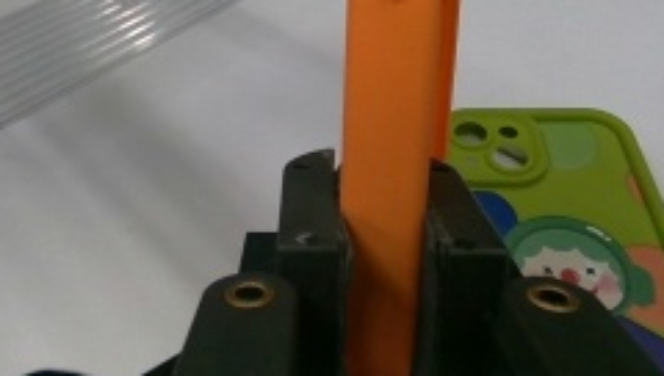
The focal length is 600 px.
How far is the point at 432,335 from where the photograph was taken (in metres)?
0.078

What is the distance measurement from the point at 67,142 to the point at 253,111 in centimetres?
8.4

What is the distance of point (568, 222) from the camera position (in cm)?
20.5

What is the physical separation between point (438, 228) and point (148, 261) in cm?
16.1

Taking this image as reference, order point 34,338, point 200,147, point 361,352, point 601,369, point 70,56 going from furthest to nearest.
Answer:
point 70,56
point 200,147
point 34,338
point 361,352
point 601,369

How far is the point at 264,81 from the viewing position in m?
0.283

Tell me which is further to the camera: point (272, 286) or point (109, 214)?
point (109, 214)

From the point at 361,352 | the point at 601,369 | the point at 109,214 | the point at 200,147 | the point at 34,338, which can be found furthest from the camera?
the point at 200,147

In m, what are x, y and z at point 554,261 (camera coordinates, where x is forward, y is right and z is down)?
(0.195, 0.070, 0.023)

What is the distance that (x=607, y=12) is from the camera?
0.304 m

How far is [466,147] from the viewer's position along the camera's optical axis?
9.03 inches

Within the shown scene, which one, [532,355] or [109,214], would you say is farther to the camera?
[109,214]

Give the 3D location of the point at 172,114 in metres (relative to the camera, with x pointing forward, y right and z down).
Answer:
(0.270, -0.073, -0.034)

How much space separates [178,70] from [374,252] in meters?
0.237

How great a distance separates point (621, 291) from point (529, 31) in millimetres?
156

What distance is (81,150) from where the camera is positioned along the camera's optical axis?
258 millimetres

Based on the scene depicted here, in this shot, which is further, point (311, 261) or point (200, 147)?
point (200, 147)

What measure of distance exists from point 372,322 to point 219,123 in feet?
0.637

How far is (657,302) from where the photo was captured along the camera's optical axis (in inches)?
7.23

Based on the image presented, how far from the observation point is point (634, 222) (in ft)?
0.668

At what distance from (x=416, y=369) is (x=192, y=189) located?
17.0cm

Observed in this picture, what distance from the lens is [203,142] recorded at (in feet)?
0.843

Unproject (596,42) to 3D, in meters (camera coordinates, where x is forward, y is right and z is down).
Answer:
(0.288, 0.126, -0.070)
